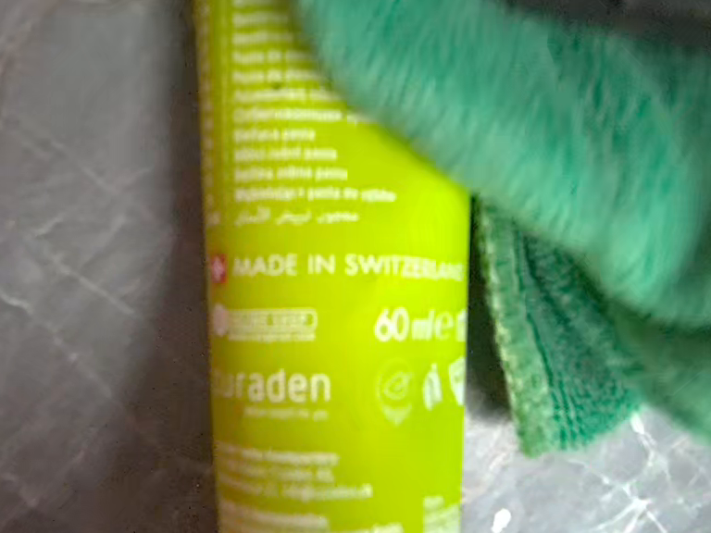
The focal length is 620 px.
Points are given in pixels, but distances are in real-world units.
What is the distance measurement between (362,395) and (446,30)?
0.04m

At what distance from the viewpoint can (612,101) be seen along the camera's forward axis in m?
0.08

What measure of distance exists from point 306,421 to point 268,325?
0.038 ft

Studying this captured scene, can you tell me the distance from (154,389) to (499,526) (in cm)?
6.3

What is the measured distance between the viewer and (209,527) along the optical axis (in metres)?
0.09

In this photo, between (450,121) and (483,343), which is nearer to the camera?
(450,121)

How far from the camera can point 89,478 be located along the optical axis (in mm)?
89

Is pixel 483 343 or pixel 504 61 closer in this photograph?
pixel 504 61

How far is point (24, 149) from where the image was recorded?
0.08m

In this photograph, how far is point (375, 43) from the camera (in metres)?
0.07

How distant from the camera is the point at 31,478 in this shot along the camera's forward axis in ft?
0.28

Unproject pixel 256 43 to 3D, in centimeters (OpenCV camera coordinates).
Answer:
(-1.2, -2.5, 7.4)

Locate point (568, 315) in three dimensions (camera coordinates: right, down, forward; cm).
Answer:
(3.2, 0.7, 9.4)

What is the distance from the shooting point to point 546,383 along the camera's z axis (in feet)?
0.32

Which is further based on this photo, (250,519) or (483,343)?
(483,343)

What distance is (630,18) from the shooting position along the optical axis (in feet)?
0.23

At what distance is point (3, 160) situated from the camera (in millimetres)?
82

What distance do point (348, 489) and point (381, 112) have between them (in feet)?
0.14

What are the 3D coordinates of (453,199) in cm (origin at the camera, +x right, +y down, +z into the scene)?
(1.3, -0.8, 8.1)

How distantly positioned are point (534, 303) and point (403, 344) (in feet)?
0.09
